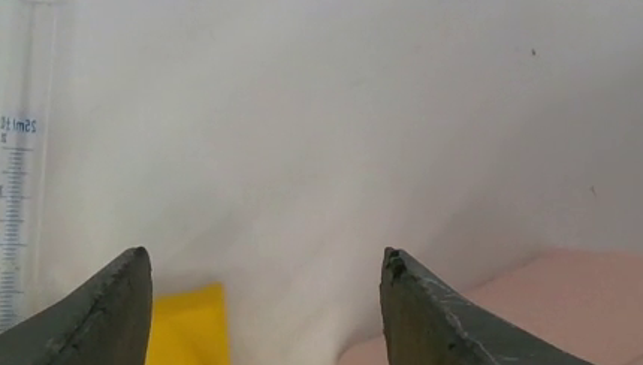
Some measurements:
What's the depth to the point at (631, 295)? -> 298mm
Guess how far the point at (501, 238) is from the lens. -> 381mm
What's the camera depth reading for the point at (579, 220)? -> 406mm
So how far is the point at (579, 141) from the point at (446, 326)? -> 332mm
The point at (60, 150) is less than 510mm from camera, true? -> Yes
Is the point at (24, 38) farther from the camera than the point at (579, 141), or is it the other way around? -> The point at (579, 141)
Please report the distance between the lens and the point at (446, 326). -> 98mm
